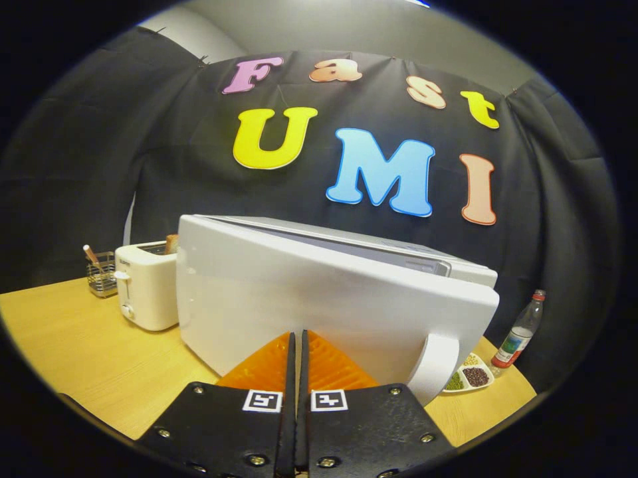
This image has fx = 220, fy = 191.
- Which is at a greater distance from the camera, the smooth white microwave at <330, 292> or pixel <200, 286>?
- pixel <200, 286>
